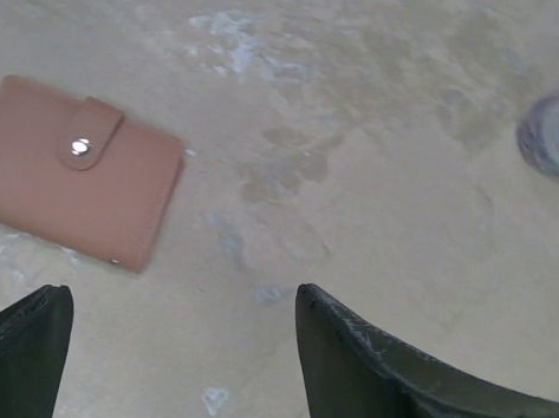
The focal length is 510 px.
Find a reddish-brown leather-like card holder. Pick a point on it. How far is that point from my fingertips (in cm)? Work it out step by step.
Where the fingertips would meet: pixel (182, 297), depth ≈ 14.8 cm
Reddish-brown leather-like card holder: pixel (73, 168), depth ≈ 27.2 cm
Forward = object depth − fingertip depth = 27.2 − 14.8 = 12.4 cm
Right of the fingertips ≈ -6.4 cm
Down from the fingertips ≈ -4.8 cm
Total distance = √(forward² + right² + down²) = √(12.4² + (-6.4)² + (-4.8)²) = 14.8 cm
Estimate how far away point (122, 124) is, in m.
0.279
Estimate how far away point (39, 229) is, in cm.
27.4
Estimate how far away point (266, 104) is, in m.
0.309
